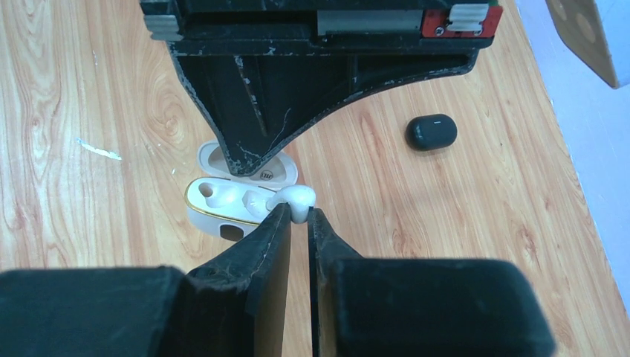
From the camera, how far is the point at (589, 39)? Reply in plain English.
Relative to the camera, the point at (589, 39) sits at a depth of 9.3 centimeters.
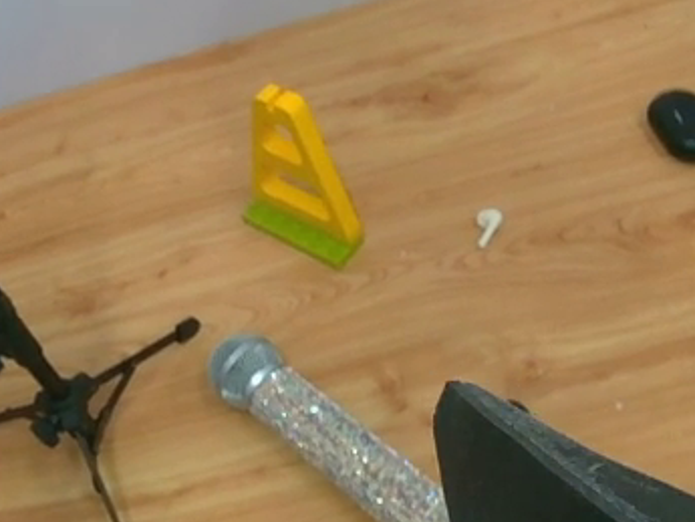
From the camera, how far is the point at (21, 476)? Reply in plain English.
Relative to the camera, the point at (21, 476) sits at a depth of 58.5 centimeters.
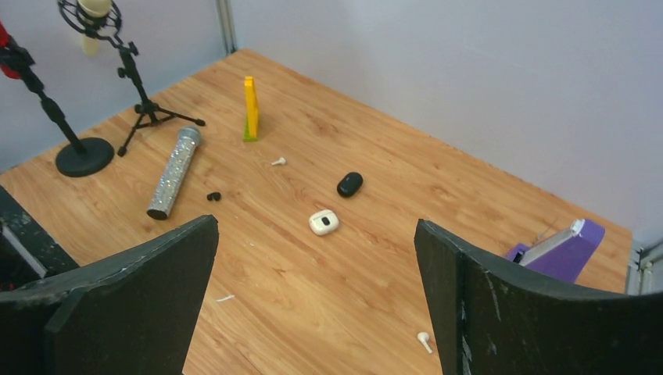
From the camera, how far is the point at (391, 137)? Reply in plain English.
Relative to the camera, the point at (391, 137) sits at a depth of 82.1 centimeters.
